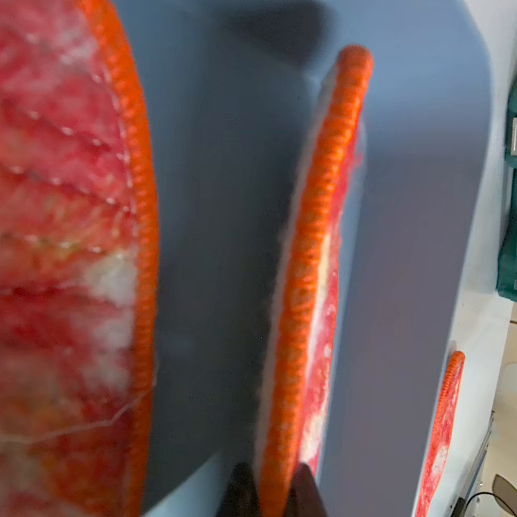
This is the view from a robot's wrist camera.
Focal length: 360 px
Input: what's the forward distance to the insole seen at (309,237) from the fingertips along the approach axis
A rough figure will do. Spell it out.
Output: One centimetre
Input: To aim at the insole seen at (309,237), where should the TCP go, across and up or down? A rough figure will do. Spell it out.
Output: One centimetre to the right, six centimetres up
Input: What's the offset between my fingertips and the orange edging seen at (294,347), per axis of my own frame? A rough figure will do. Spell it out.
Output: Zero centimetres to the right, four centimetres up, zero centimetres forward
